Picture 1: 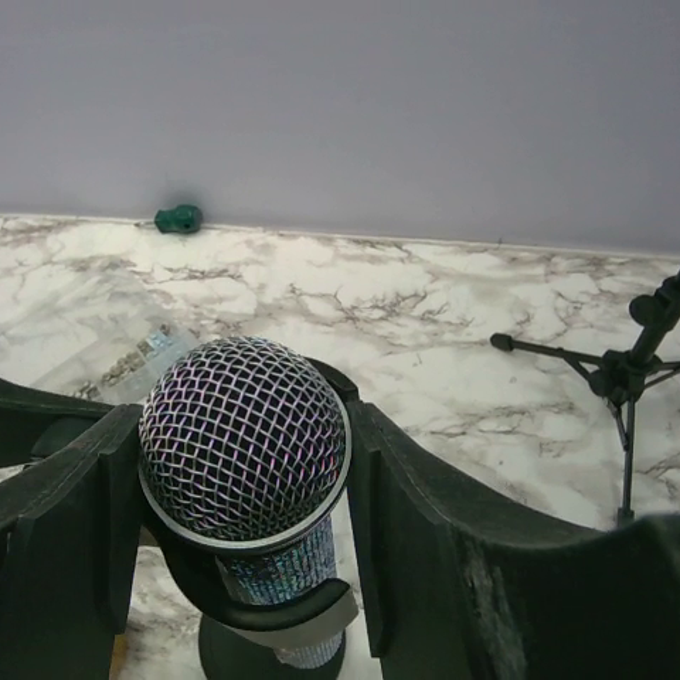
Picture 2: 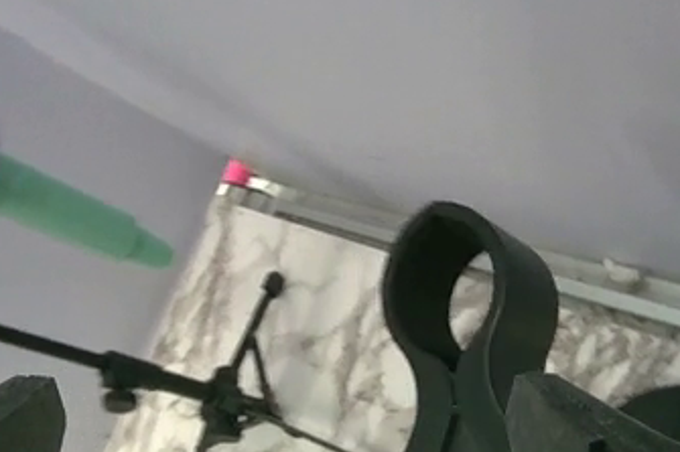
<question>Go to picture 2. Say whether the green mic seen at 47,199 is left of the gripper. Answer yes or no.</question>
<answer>yes</answer>
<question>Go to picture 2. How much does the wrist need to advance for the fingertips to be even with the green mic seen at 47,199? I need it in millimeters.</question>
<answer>Roughly 253 mm.</answer>
